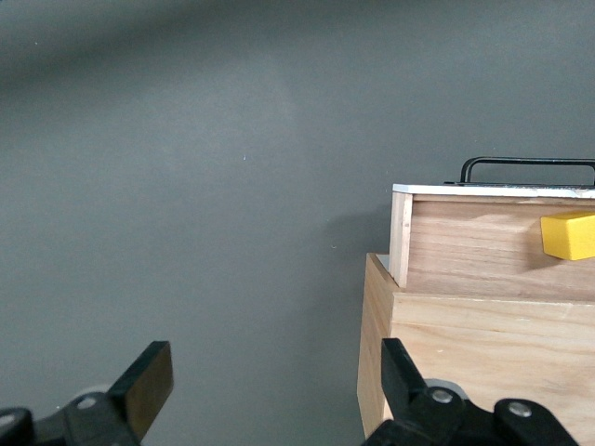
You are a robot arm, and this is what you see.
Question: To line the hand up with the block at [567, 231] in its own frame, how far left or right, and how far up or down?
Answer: 32.4 centimetres to the right / 3.4 centimetres up

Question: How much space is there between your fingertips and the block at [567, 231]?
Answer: 41.7 centimetres

